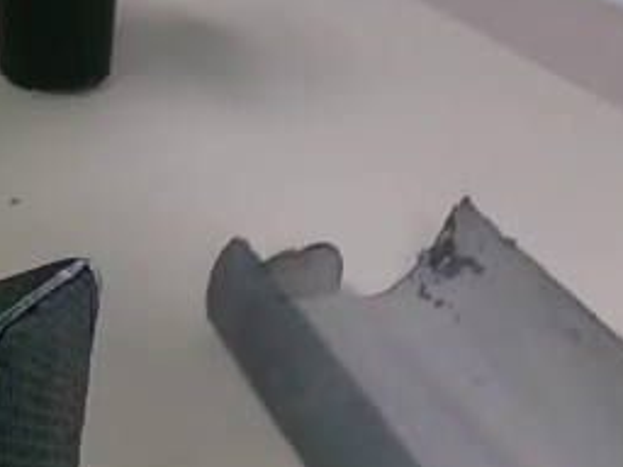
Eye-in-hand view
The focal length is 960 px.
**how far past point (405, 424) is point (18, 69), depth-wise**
6.9 inches.

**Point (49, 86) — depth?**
19.8 inches.

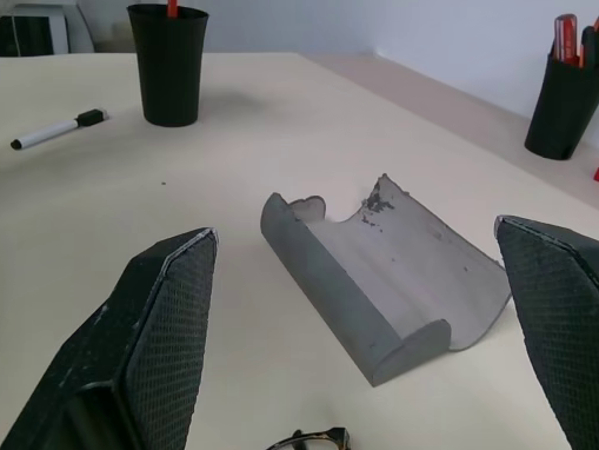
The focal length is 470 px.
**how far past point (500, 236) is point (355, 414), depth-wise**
5.3 inches.

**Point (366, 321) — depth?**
10.0 inches.

